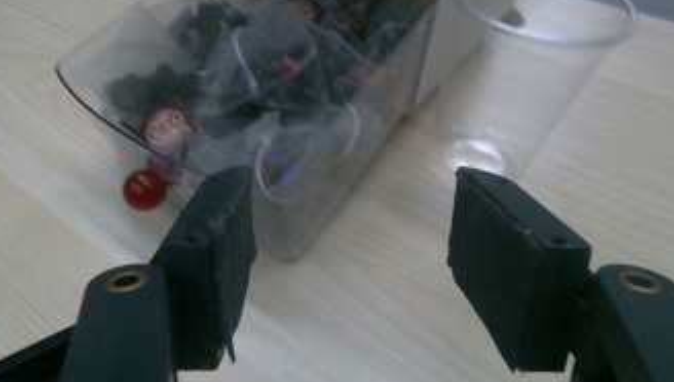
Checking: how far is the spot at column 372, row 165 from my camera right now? 24.0 centimeters.
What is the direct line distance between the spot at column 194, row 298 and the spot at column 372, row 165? 17.7 centimeters.
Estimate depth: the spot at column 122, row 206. 21.0 centimeters.
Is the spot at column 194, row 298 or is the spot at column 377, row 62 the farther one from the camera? The spot at column 377, row 62.
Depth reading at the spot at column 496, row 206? 8.4 centimeters.
